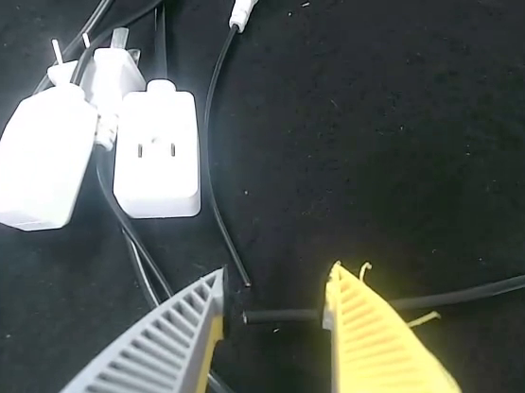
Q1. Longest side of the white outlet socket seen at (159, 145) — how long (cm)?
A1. It's 5.8 centimeters long.

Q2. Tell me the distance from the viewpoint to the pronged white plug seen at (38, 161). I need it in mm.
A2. The camera is 153 millimeters from the pronged white plug seen at (38, 161).

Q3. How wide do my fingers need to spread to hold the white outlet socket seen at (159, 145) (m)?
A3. I'd put it at 0.031 meters.

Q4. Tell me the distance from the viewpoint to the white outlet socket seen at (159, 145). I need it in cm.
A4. Roughly 16.4 centimeters from the viewpoint.

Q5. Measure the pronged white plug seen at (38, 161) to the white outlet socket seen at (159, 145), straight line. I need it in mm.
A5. roughly 42 millimeters

